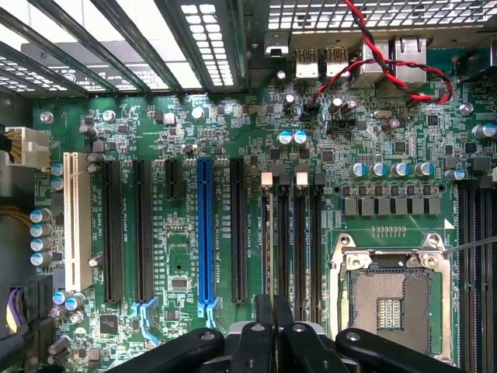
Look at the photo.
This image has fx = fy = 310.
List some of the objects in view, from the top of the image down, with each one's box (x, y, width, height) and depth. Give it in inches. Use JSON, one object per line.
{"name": "cylindrical capacitor", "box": [328, 98, 15, 17], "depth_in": 7.2}
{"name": "cylindrical capacitor", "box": [471, 124, 26, 16], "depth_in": 7.3}
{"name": "white power connector", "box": [5, 127, 45, 42], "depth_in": 7.2}
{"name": "cylindrical capacitor", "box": [292, 130, 15, 15], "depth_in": 7.4}
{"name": "cylindrical capacitor", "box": [278, 131, 14, 15], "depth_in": 7.4}
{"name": "white PCI slot", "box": [63, 152, 29, 139], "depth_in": 7.3}
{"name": "black PCIe slot", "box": [230, 159, 18, 144], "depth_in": 7.6}
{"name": "black PCIe slot", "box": [102, 161, 21, 142], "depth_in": 7.6}
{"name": "black PCIe slot", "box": [133, 161, 21, 141], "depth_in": 7.7}
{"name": "cylindrical capacitor", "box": [391, 162, 19, 15], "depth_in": 7.4}
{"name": "cylindrical capacitor", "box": [414, 162, 20, 15], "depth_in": 7.3}
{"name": "cylindrical capacitor", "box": [349, 162, 18, 16], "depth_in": 7.4}
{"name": "cylindrical capacitor", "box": [368, 162, 20, 15], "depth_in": 7.4}
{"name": "cylindrical capacitor", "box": [444, 169, 22, 12], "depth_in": 7.3}
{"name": "cylindrical capacitor", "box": [30, 208, 23, 15], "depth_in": 7.7}
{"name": "cylindrical capacitor", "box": [30, 223, 22, 15], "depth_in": 7.6}
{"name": "cylindrical capacitor", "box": [30, 236, 24, 16], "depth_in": 7.6}
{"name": "cylindrical capacitor", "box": [30, 252, 23, 15], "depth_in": 7.6}
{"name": "cylindrical capacitor", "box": [65, 293, 20, 19], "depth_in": 7.7}
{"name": "cylindrical capacitor", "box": [48, 336, 23, 19], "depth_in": 7.7}

